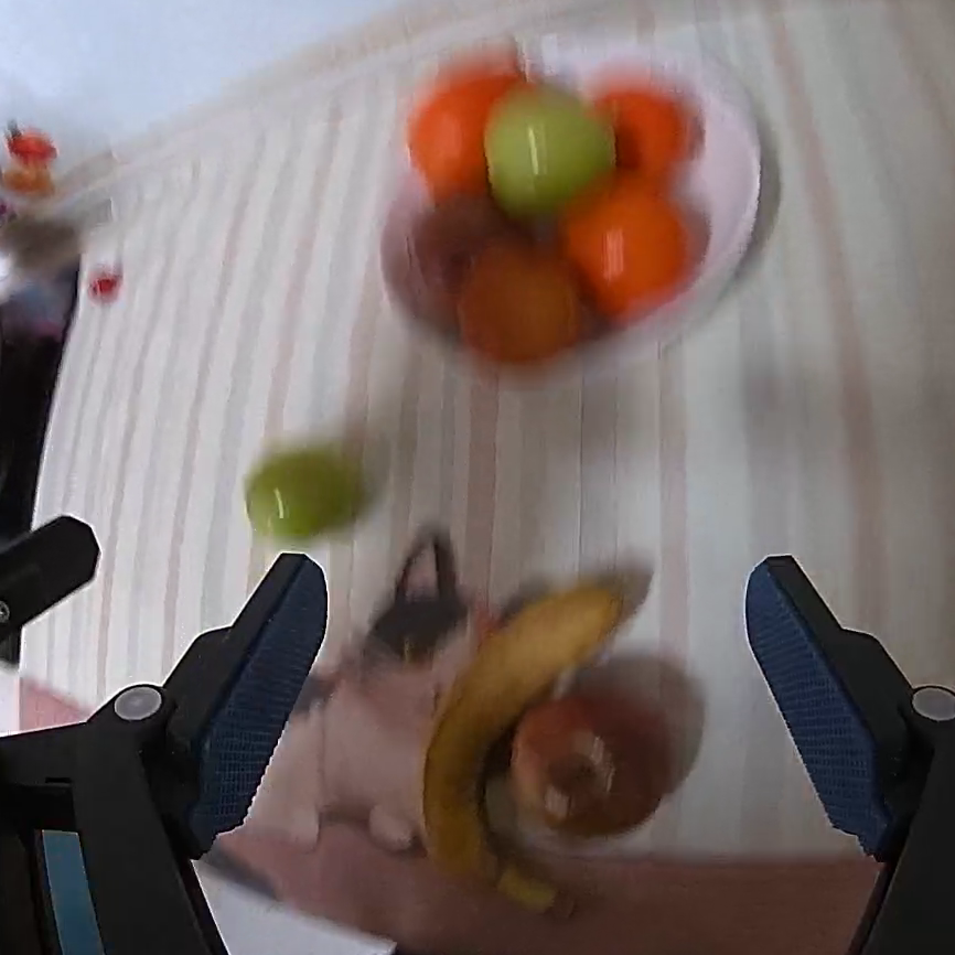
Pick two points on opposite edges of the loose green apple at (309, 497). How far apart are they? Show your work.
Physical size ≈ 5.1 cm
Opposite edges: (294, 443), (321, 538)
Size in pixels = √((321 - 294)² + (538 - 443)²) = 99 px
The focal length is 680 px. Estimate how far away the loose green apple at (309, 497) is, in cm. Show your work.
Distance = focal length · physical size / size in pixels = 680 · 5.1 / 99 = 35.0 cm
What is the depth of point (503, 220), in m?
0.32
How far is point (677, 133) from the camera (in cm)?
31.6
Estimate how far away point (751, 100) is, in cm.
35.5
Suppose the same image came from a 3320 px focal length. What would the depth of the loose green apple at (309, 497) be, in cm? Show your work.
Distance = focal length · physical size / size in pixels = 3320 · 5.1 / 99 = 171.0 cm
